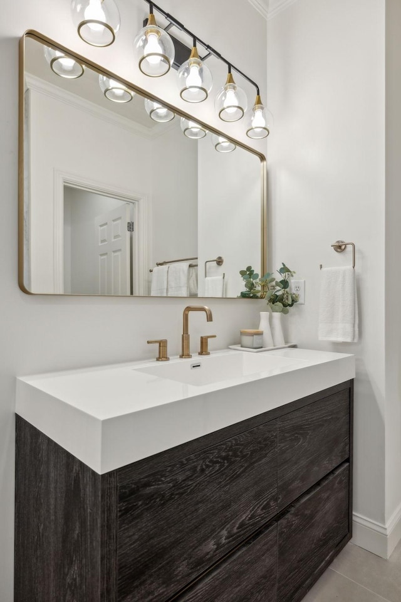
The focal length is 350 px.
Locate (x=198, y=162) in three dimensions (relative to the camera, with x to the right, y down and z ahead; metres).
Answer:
(-0.01, -0.62, 1.60)

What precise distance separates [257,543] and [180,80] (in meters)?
1.65

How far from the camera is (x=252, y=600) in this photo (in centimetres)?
102

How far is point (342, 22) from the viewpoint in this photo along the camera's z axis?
168 centimetres

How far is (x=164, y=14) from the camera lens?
1.43 metres

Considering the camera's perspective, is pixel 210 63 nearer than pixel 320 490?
No

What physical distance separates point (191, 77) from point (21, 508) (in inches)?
63.1

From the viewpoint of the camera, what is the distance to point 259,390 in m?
1.01

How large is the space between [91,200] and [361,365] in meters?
1.33

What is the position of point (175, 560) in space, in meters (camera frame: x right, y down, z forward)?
(-0.06, 0.59, 0.81)

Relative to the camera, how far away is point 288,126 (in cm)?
190

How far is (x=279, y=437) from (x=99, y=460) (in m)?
0.63

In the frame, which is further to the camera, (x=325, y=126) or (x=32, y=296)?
(x=325, y=126)

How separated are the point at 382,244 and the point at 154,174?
1012mm

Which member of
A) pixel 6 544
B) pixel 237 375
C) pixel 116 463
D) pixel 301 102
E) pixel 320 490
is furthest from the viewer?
pixel 301 102

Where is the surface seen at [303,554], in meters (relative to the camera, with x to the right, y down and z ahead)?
(0.36, 0.87, 1.22)

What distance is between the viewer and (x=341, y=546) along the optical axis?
150 cm

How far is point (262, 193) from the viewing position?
1.95 metres

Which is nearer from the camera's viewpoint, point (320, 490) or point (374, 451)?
point (320, 490)

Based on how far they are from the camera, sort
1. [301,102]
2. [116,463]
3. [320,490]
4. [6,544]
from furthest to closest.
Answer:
[301,102] → [320,490] → [6,544] → [116,463]

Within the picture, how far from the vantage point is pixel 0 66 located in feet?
3.38

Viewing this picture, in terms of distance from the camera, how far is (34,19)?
110 cm

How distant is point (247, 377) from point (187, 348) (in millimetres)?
432
